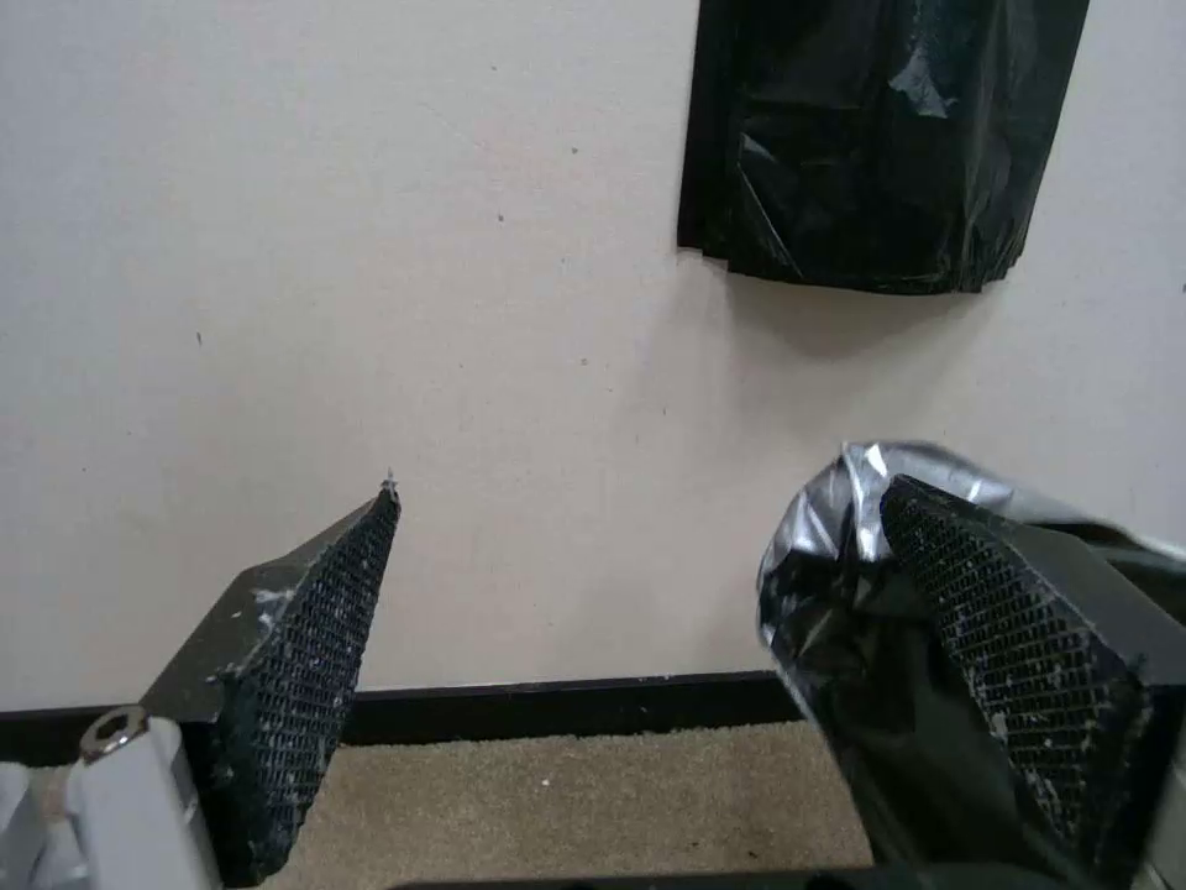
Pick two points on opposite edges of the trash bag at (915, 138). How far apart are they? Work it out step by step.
True size ≈ 30.0 cm
Edge pixels: (690, 115), (1047, 153)
Size in the image = √((1047 − 690)² + (153 − 115)²) = 359 px
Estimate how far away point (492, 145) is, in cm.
48.6
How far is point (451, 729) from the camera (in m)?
0.67
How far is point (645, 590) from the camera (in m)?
0.64
